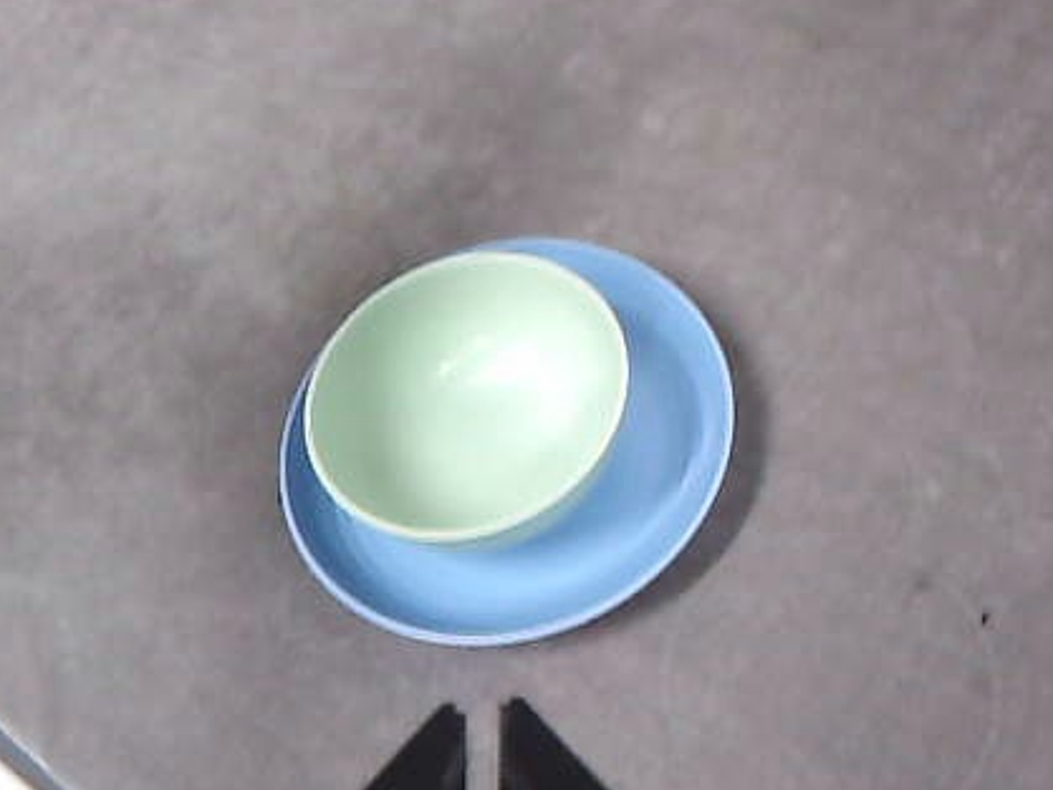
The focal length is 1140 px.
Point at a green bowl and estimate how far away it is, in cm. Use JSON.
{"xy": [465, 402], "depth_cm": 51.2}
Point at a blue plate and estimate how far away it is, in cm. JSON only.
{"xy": [539, 586], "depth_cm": 46.7}
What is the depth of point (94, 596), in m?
0.53
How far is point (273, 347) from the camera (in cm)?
57.6
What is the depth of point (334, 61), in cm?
67.1
